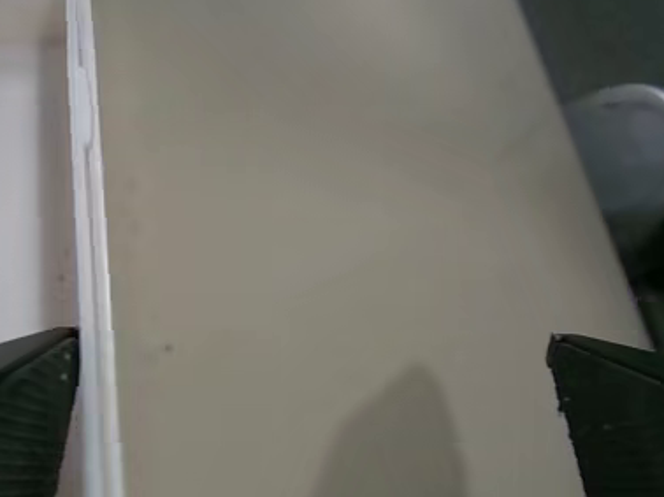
Question: What's farther from the viewpoint: the point at (606, 415) or the point at (178, 6)?
Answer: point at (178, 6)

Question: What's the distance from my viewpoint to the point at (37, 457) in centimetres? Digits only.
Answer: 7.7

Question: Looking at this photo, what's the depth of the point at (44, 93) in centimetres? Digits only.
Answer: 14.2

Question: What's the range from the camera to the point at (36, 181) in centimetres? Digits only.
Answer: 13.0

Question: How far into the scene is the point at (4, 7), counting from the camera in centimetres? Digits only.
Answer: 14.0

Question: Along the viewing direction, how far away is the point at (178, 313) in centimetres? Digits only.
Answer: 12.4

